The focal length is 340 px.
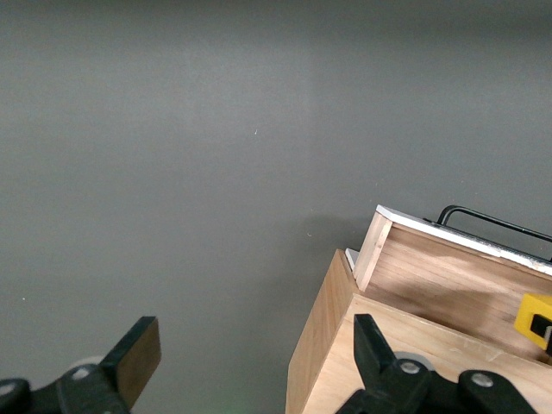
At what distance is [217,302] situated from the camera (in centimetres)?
64.4

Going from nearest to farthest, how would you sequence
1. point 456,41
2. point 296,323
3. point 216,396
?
point 456,41
point 296,323
point 216,396

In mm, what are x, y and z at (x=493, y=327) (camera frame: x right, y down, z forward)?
(311, 169, 479)

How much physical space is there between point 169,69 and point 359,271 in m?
0.460

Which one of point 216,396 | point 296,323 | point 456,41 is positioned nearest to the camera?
point 456,41

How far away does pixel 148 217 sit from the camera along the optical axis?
0.626 metres

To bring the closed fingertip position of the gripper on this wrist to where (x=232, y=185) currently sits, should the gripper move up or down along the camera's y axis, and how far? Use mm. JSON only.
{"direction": "up", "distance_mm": 107}

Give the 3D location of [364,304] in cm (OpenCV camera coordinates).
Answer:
(10.3, 11.4, 40.2)

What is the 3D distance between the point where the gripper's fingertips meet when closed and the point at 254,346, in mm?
532

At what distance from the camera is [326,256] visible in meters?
0.612

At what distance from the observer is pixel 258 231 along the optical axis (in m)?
0.614

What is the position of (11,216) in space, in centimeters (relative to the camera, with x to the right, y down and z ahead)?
(-52.2, 1.2, 64.7)

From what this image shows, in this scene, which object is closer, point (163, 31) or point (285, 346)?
point (163, 31)

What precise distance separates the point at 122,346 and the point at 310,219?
0.495 meters

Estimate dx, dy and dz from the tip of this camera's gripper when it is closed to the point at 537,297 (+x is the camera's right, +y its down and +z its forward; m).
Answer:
(0.323, 0.043, 0.236)

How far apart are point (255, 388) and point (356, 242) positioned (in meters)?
0.361

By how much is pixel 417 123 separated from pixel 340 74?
0.154 m

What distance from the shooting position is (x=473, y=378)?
0.098 meters

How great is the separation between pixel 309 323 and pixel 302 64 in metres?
0.453

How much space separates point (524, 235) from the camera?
22.79 inches

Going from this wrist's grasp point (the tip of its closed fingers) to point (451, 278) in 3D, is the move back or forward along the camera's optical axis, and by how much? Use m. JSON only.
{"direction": "forward", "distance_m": 0.309}

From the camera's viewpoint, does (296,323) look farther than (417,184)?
Yes

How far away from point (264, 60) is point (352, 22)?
15.5 centimetres

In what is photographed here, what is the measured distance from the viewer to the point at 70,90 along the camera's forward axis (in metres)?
0.596

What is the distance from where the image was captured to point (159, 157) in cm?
60.4

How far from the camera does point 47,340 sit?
0.689m
